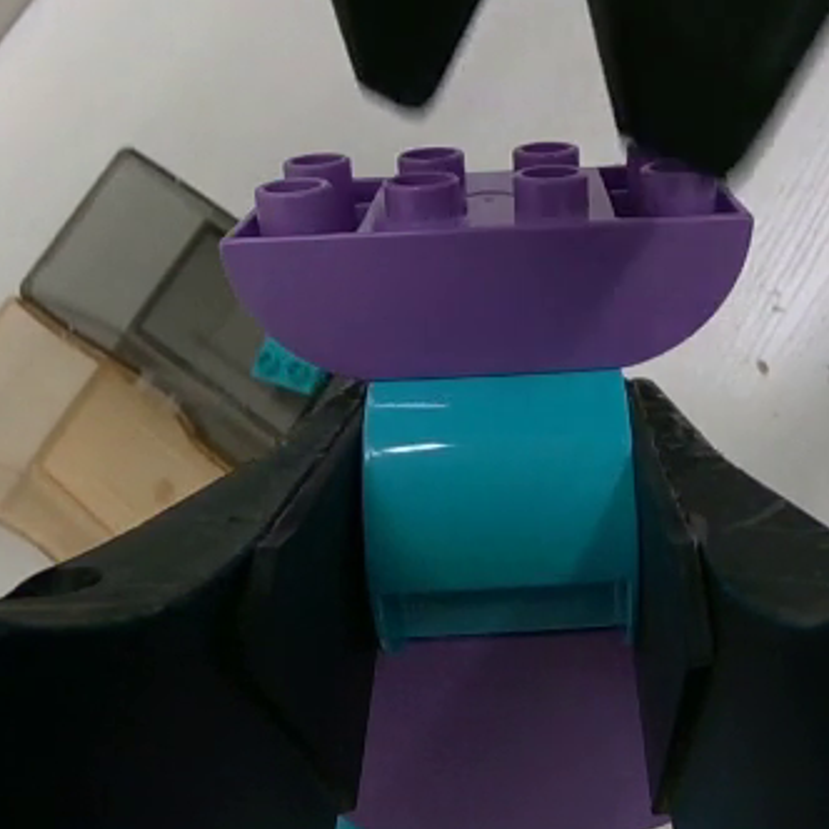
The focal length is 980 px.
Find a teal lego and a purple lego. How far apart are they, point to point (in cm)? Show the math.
Teal lego: at (498, 478), depth ~ 11.5 cm
Purple lego: at (538, 265), depth ~ 11.6 cm
Difference across the image ~ 2.5 cm
Depth difference = 11.6 - 11.5 = 0.1 cm
Straight-line distance = sqrt(difference across the image**2 + depth difference**2) = sqrt(2.5**2 + 0.1**2) = 2.5 cm
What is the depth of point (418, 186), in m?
0.123
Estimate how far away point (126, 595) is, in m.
0.071
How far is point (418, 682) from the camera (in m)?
0.125
